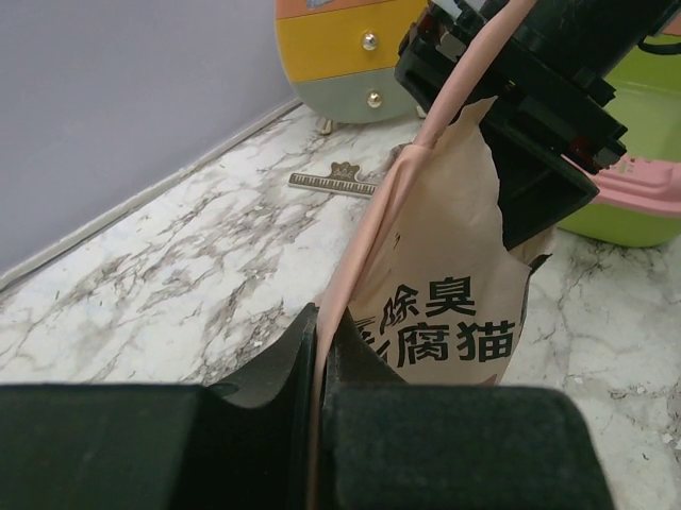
What is the Euclidean distance between the surface at x=402, y=412 and the surface at x=286, y=299? No need to be exact.
around 0.42 m

What is the Euclidean distance between the surface at x=249, y=313 and the surface at x=269, y=95? No need to be exact.
around 0.43 m

What is the Euclidean distance between the surface at x=78, y=66 and the surface at x=605, y=98? No need to be exact.
around 0.56 m

Which is nearest the camera out of the surface at x=269, y=95 and the surface at x=286, y=299?
the surface at x=286, y=299

the camera and the surface at x=78, y=66 more than 0.93 m apart? Write 1 for yes and 0 for no.
0

Guess how far the surface at x=605, y=98 is from the lens. No need to be exact.
around 0.16 m

